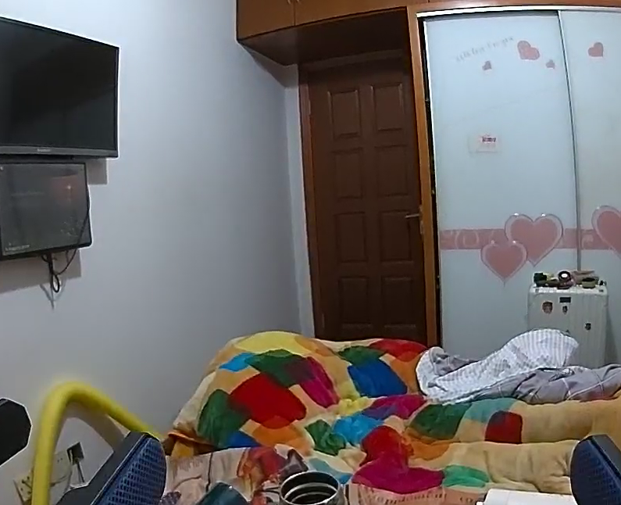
Is the spot at (32, 30) nearer to the camera than the spot at (381, 438), or the other way round?
(A) the spot at (32, 30)
(B) the spot at (381, 438)
B
Okay, the spot at (435, 98) versus the spot at (357, 108): which one's closer to the camera?
(A) the spot at (435, 98)
(B) the spot at (357, 108)
A
checking depth order, the spot at (40, 280) or the spot at (205, 187) nearer the camera?
(A) the spot at (40, 280)
(B) the spot at (205, 187)
A
